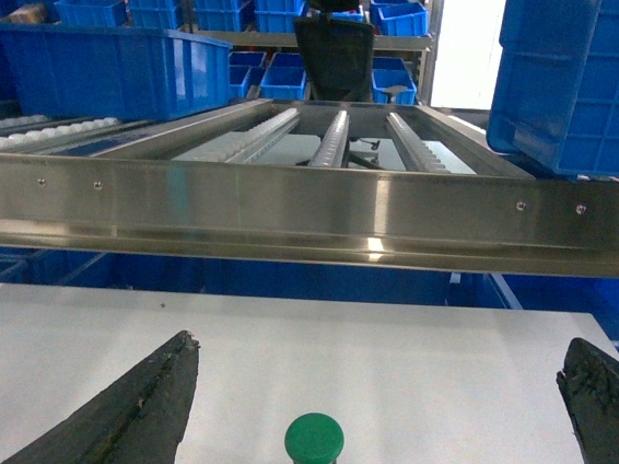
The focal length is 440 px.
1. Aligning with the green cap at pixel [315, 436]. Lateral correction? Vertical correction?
0.026 m left, 0.168 m down
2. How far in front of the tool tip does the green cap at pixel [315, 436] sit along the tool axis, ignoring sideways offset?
0.101 m
